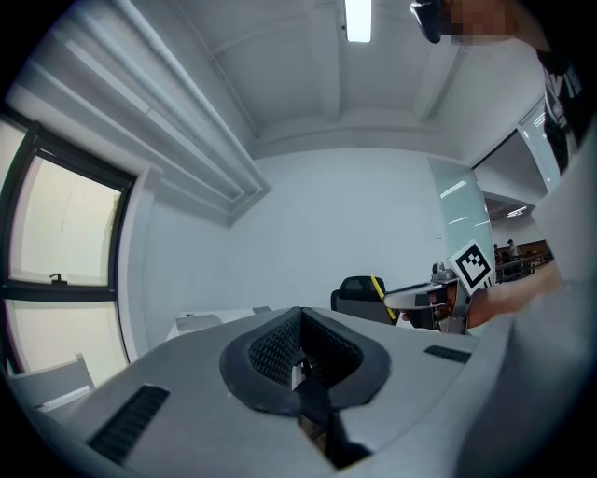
1. Tell me the distance from the viewpoint to the spot at pixel (230, 214). Report lengths in centimetres.
Roughly 161 cm.
2. Which object, the spot at pixel (187, 205) or the spot at pixel (370, 337), has more distance to the camera?
The more distant is the spot at pixel (187, 205).
3. Which is closer to the camera if you compare the spot at pixel (268, 215) and the spot at pixel (354, 246)?
The spot at pixel (354, 246) is nearer.
4. From where this photo was taken, how far away is the spot at pixel (396, 219)? Report lengths in centimetres.
It's 123 cm away.
5. What depth would a depth sensor at the camera report for the spot at pixel (256, 276)? Report lengths in centimetres.
About 140 cm.
6. What's the 3D distance the spot at pixel (187, 205) to the spot at pixel (256, 276)? Report lengths in centimetres.
Around 95 cm, point to point.
7. Could you work out the distance between the spot at pixel (370, 337) and the spot at pixel (396, 219)? Report lengths in centimetres.
Close to 151 cm.
